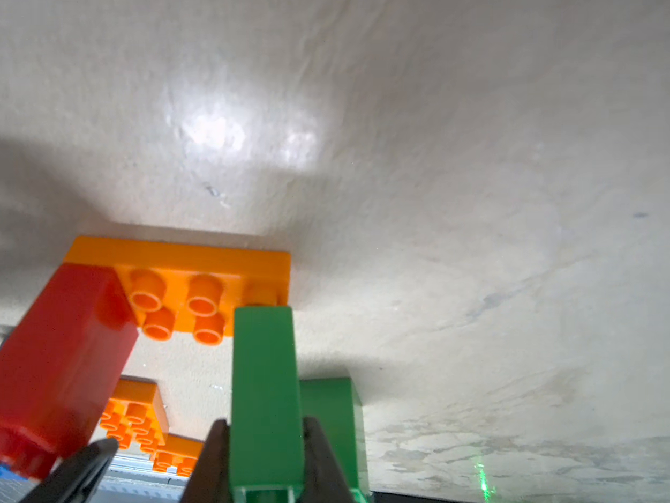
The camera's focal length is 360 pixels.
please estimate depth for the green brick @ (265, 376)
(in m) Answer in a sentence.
In camera coordinates, the green brick @ (265, 376) has a depth of 0.081 meters.
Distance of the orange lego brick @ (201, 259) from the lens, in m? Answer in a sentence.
The orange lego brick @ (201, 259) appears at a camera distance of 0.096 meters.
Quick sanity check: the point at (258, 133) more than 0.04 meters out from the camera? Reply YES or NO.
YES
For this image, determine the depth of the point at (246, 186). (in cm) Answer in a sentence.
From where the picture was taken, the point at (246, 186) is about 8.6 centimeters away.
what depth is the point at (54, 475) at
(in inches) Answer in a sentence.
Looking through the camera, the point at (54, 475) is about 3.1 inches away.
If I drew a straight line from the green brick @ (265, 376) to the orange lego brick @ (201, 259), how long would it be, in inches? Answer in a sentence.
Measured point to point, the green brick @ (265, 376) and the orange lego brick @ (201, 259) are 1.4 inches apart.
